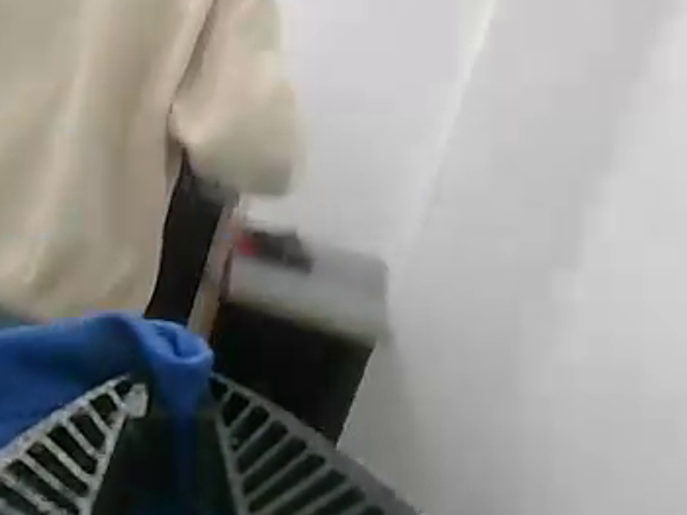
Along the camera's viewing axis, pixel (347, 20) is 1.91 meters out.
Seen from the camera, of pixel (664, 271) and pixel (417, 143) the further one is pixel (417, 143).
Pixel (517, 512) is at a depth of 1.38 meters.
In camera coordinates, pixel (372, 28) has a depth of 1.91 meters.
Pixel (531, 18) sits 1.84 meters from the camera.
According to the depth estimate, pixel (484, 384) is 1.59 meters from the camera.
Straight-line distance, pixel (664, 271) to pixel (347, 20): 0.93 meters.
